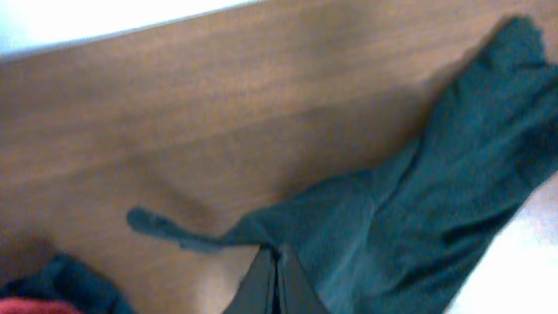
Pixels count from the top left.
How far off is the spot at (x=351, y=40) from whoever took this picture?
Answer: About 347 mm.
What distance separates the spot at (x=193, y=171) from the camera?
Answer: Its depth is about 320 mm.
Report the point-to-point distance between the spot at (x=260, y=177) and the spot at (x=527, y=255).
Answer: 334 mm or so.
Is the gap between the camera and the spot at (x=527, y=255) smaller than 500 mm? True or false?
Answer: true
Estimate the distance between the camera and the spot at (x=395, y=157).
Answer: 330 mm or so.
Depth estimate for the spot at (x=336, y=76), please.
Answer: That's 341 mm.
